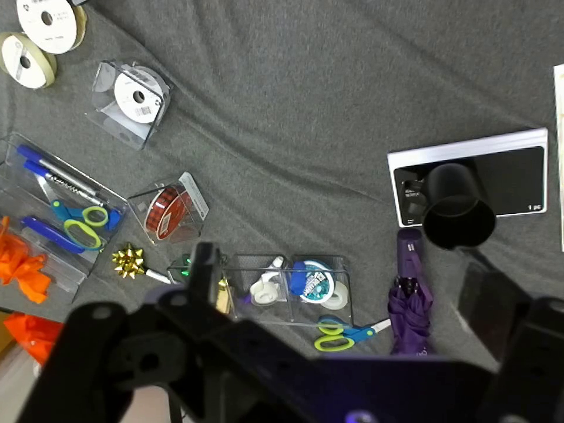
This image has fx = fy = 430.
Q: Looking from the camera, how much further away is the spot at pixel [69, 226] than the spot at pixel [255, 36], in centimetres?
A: 22 centimeters.
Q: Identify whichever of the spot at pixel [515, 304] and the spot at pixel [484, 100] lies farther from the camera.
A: The spot at pixel [484, 100].
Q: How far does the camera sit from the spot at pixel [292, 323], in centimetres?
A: 87 centimeters.
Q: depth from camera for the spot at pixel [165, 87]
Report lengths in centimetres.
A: 66 centimeters.
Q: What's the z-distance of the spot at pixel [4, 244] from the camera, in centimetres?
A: 78 centimeters.
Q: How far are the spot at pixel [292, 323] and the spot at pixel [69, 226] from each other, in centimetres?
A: 48 centimeters.
